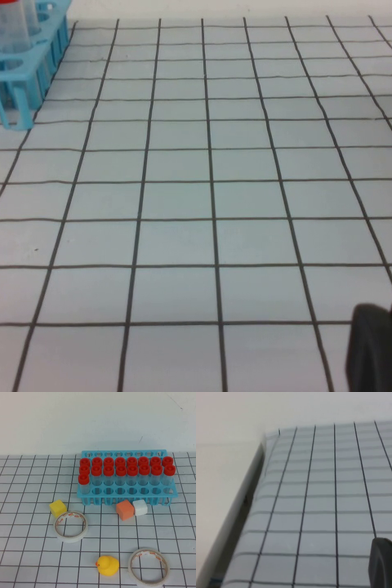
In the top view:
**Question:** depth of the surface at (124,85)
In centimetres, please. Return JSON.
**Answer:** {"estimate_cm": 45}

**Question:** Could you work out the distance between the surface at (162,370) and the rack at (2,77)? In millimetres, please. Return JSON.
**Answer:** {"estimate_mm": 238}

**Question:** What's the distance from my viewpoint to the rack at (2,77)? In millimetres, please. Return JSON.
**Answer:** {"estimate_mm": 352}

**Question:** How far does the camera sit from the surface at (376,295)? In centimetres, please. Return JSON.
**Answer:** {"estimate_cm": 28}

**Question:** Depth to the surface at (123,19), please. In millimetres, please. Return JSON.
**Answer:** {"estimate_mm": 570}

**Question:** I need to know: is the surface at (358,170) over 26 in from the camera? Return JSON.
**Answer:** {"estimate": false}

